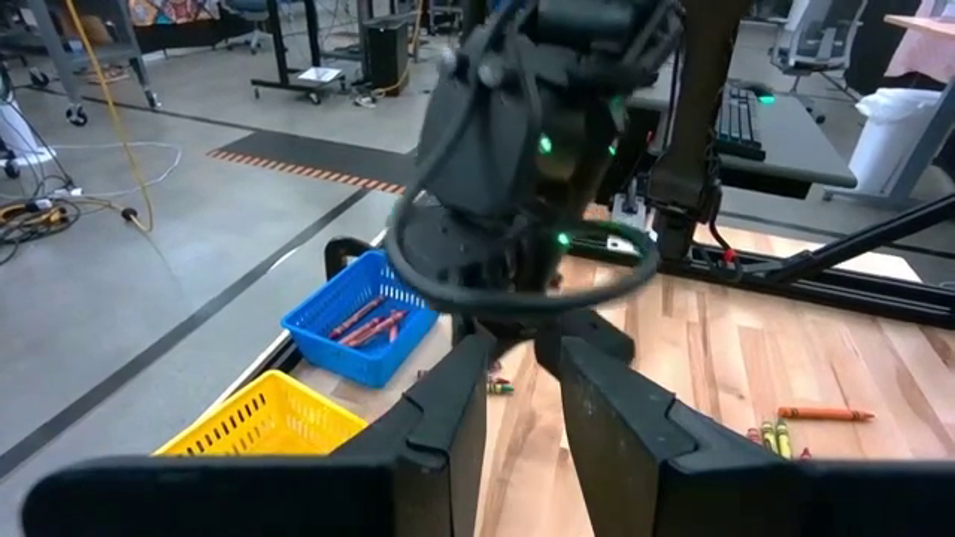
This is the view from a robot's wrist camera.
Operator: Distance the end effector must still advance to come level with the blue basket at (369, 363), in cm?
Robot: 28.5 cm
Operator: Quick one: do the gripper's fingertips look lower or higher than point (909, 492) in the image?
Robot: higher
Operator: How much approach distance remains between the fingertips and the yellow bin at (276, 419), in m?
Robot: 0.248 m
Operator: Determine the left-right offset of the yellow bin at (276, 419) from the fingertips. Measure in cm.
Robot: 18.7 cm to the left
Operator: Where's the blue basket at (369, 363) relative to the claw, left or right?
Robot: left
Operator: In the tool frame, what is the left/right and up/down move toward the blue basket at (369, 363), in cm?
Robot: 11.3 cm to the left / 17.0 cm down
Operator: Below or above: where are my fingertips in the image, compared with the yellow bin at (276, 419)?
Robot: above
